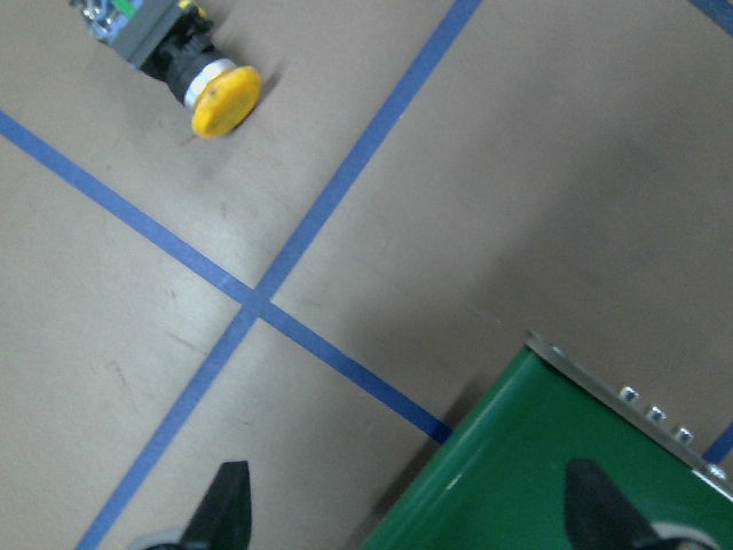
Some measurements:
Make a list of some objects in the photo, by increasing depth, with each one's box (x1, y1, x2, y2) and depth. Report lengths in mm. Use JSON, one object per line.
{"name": "green metal box", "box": [362, 333, 733, 550], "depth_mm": 209}
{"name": "yellow push button switch", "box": [191, 66, 261, 138], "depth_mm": 226}

